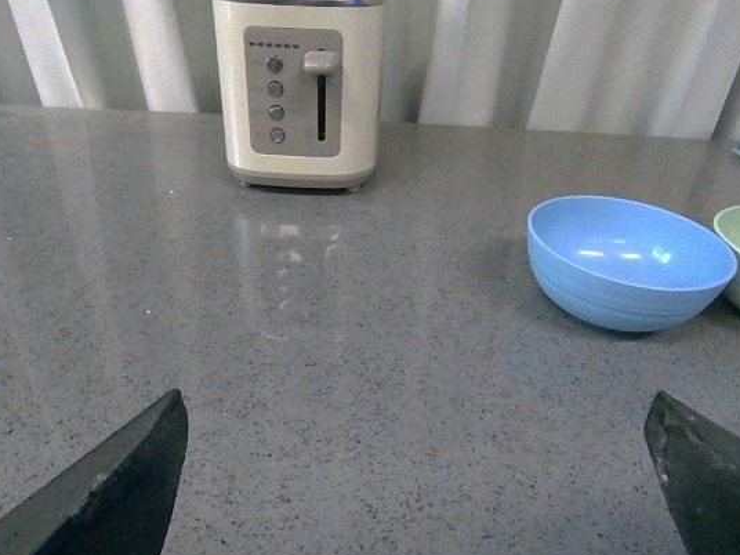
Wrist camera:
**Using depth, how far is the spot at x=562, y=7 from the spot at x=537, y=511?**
Close to 65.9 cm.

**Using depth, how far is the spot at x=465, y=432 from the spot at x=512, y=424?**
Close to 2.8 cm.

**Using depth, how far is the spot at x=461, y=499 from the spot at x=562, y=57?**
Close to 65.8 cm.

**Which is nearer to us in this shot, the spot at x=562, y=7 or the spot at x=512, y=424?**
The spot at x=512, y=424, by the look of it.

